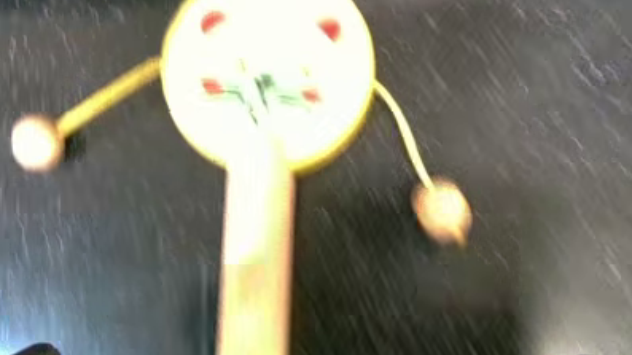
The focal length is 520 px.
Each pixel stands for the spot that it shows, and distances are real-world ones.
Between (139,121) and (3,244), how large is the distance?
48 millimetres

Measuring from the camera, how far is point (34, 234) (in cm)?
13.2

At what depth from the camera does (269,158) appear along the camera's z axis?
0.372ft

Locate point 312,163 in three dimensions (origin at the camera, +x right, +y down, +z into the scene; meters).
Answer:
(-0.001, -0.003, 0.123)

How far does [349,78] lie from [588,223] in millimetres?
62

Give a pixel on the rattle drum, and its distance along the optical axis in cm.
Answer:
[265,67], 11.4 cm

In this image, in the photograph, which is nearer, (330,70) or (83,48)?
(330,70)

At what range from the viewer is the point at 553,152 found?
4.63 inches

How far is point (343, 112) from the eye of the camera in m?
0.112

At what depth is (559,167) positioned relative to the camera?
11.7 centimetres

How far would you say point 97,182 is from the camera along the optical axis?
132 millimetres

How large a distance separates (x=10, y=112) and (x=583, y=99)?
14.2 centimetres

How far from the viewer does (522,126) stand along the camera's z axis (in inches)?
4.70

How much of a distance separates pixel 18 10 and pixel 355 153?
0.321 feet

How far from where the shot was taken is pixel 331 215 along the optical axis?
12.1cm

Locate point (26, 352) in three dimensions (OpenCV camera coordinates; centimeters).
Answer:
(-5.0, 3.0, 8.8)
